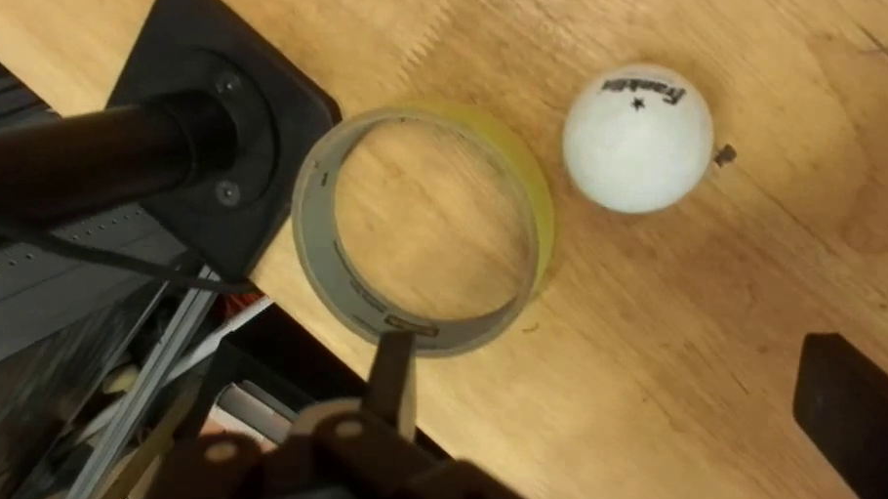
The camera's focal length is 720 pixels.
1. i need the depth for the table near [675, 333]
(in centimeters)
Close to 23.4 centimeters.
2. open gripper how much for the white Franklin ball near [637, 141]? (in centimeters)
roughly 3.9 centimeters
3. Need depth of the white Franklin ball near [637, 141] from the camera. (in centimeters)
18.0 centimeters, roughly.
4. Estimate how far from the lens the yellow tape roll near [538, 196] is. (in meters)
Roughly 0.219 meters.
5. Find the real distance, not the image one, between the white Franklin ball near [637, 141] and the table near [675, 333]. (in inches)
Somewhere around 3.1 inches.
